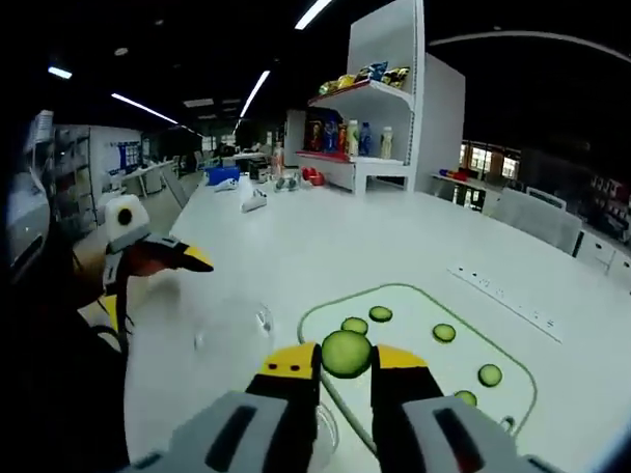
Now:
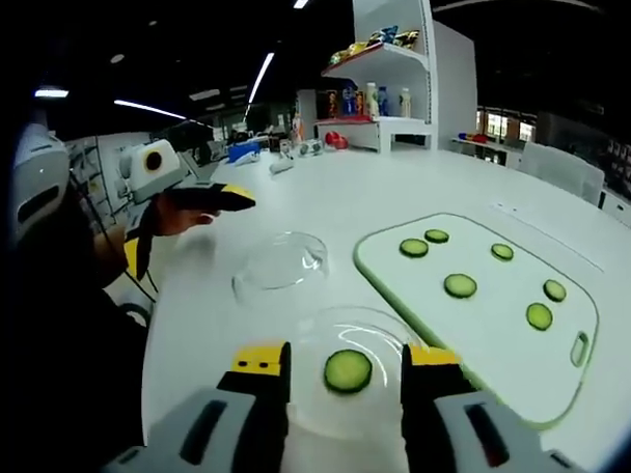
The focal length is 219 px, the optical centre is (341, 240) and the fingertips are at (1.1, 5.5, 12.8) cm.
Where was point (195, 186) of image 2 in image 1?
[162, 242]
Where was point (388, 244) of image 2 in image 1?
[331, 321]
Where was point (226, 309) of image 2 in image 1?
[189, 366]
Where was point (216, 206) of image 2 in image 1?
[179, 264]
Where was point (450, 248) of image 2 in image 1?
[391, 329]
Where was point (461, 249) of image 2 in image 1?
[402, 330]
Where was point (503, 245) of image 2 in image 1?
[447, 325]
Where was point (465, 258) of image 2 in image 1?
[403, 341]
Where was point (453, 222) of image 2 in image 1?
[401, 296]
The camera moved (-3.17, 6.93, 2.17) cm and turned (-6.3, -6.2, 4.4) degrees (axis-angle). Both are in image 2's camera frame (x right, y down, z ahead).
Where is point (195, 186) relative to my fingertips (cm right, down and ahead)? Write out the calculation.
In image 1: (162, 242)
Lens distortion: too large to triangulate
Depth ≈ 22.9 cm
Right of the camera ≈ -18.6 cm
Down from the camera ≈ -6.9 cm
Offset = (right, down, depth) - fingertips = (-18.6, -6.9, 22.9) - (1.1, 5.5, 12.8) = (-19.7, -12.4, 10.1) cm
Is that point where the fingertips would close? no
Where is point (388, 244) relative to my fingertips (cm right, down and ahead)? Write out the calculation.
In image 1: (331, 321)
Lens distortion: too large to triangulate
Depth ≈ 25.8 cm
Right of the camera = (x - centre x) · depth / focal length = (388 - 341) · 25.8 / 219 = 5.5 cm
Down from the camera = (y - centre y) · depth / focal length = (244 - 240) · 25.8 / 219 = 0.5 cm
Offset = (right, down, depth) - fingertips = (5.5, 0.5, 25.8) - (1.1, 5.5, 12.8) = (4.4, -5.0, 13.0) cm
Is that point where the fingertips would close? no
